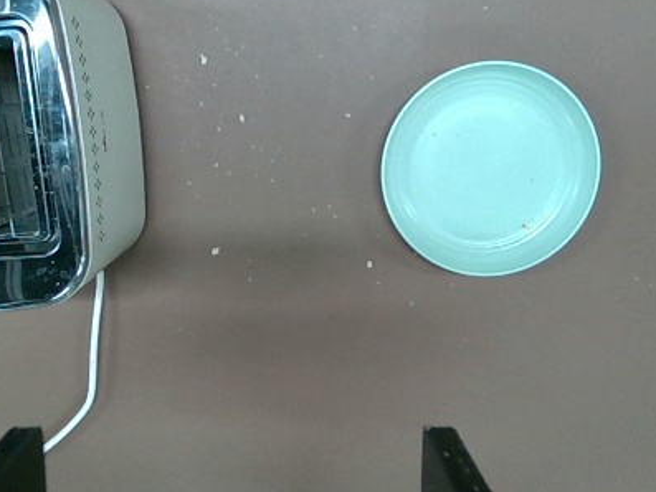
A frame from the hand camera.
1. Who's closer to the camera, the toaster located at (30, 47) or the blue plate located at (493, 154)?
The toaster
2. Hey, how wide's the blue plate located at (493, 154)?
7.8 inches
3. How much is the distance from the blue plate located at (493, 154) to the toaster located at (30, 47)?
16.1 inches
